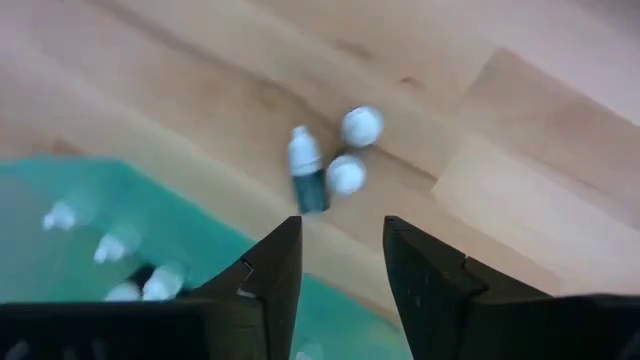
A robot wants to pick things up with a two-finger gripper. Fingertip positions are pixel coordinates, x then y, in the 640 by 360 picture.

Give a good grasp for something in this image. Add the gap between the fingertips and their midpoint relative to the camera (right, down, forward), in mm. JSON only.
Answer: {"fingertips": [[315, 156], [384, 170]], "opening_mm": 39, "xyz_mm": [18, -8, 179]}

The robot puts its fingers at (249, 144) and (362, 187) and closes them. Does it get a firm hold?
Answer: No

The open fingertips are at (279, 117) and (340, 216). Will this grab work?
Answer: Yes

